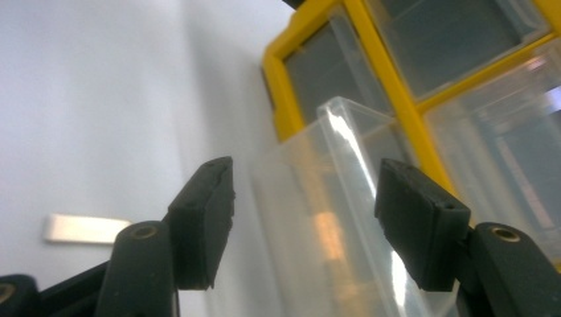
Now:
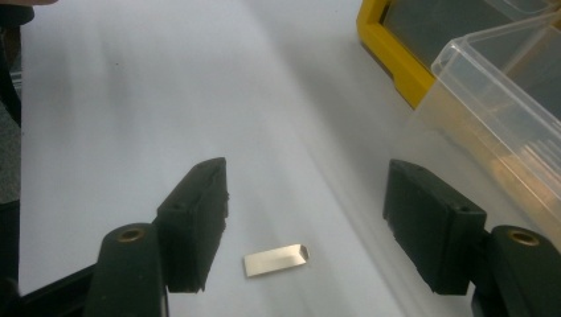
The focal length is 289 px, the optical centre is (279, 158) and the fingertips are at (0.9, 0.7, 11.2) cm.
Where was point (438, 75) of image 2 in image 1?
[308, 125]
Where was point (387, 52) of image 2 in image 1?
[278, 87]
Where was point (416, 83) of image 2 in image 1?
[289, 123]
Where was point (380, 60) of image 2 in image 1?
[271, 91]
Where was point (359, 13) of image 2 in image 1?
[270, 44]
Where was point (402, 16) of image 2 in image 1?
[300, 68]
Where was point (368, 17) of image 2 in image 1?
[276, 51]
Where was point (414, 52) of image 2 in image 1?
[298, 99]
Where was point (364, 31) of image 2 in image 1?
[268, 60]
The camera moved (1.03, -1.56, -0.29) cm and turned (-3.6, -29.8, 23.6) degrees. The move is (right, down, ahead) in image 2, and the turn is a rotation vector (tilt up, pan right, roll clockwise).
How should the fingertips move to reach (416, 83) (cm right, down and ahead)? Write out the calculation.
Same point in image 1: (289, 123)
Lens distortion: small
Corrected for the turn = (289, 123) rotated by (3.6, 29.8, -23.6) degrees = (431, 62)
Disparity in y = 62 - 83 = -21 px
Pixels from centre = 62 - 158 = -96 px
Depth = (focal length · move down - pixels from centre · move ahead) / disparity = (289 · (-1.56) - (-96) · (-0.29)) / (-21) = (-450.84 - 27.84) / (-21) = -478.68 / (-21) = 22.8 cm
Right of the camera = (x - centre x) · depth / focal length = (416 - 279) · 22.8 / 289 = 10.8 cm
Down from the camera = (y - centre y) · depth / focal length = (83 - 158) · 22.8 / 289 = -5.9 cm
From the fingertips = (right, down, depth) - fingertips = (10.8, -5.9, 22.8) - (0.9, 0.7, 11.2) = (9.9, -6.6, 11.6) cm
Between the fingers? no
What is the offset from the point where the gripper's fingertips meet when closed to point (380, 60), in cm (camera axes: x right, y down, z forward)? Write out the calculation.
Same point in image 1: (271, 91)
Lens distortion: small, but the point shifts too little to triangulate reliably
Depth by eye ≈ 26.5 cm
Right of the camera = (x - centre x) · depth / focal length = (380 - 279) · 26.5 / 289 = 9.3 cm
Down from the camera = (y - centre y) · depth / focal length = (60 - 158) · 26.5 / 289 = -9.0 cm
From the fingertips = (right, down, depth) - fingertips = (9.3, -9.0, 26.5) - (0.9, 0.7, 11.2) = (8.4, -9.7, 15.3) cm
Between the fingers? no
